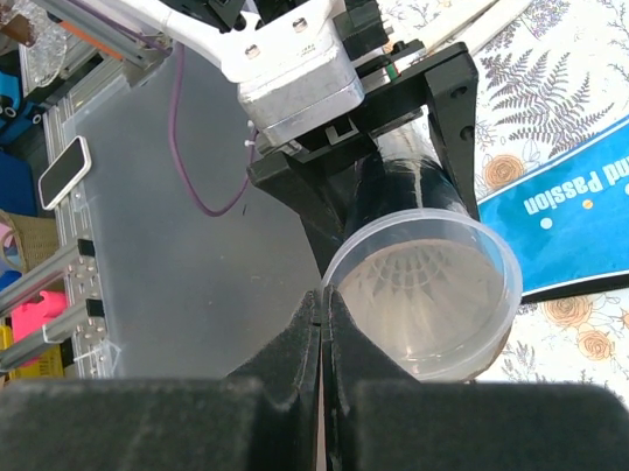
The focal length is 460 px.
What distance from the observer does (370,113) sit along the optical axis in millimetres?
241

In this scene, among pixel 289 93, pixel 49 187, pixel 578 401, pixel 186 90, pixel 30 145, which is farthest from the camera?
pixel 30 145

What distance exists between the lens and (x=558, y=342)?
1.384 ft

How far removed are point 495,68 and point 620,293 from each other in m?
0.267

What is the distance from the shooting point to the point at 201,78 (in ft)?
2.383

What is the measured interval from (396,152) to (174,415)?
0.259 m

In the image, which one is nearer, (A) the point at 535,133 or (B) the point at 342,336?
(B) the point at 342,336

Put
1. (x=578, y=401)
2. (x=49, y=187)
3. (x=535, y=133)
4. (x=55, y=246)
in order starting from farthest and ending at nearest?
(x=55, y=246) → (x=49, y=187) → (x=535, y=133) → (x=578, y=401)

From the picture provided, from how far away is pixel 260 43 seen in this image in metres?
0.163

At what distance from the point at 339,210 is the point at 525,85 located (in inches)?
12.90

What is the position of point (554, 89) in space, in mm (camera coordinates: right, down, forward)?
(248, -151, 464)

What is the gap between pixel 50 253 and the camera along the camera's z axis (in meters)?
1.745

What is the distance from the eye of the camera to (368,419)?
1.34 inches

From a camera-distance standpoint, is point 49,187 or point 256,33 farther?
point 49,187

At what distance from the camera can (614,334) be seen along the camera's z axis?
0.401m

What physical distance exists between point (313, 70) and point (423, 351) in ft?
0.361

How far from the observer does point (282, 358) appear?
0.088 m

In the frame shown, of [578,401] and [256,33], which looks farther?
[256,33]

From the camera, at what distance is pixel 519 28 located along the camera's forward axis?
1.619ft

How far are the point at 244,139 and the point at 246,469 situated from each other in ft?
2.127

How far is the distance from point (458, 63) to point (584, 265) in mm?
291

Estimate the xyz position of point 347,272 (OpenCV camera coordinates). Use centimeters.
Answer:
(1.1, 1.3, 15.8)

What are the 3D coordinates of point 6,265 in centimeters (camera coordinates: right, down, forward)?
(-113.4, 11.0, 170.3)
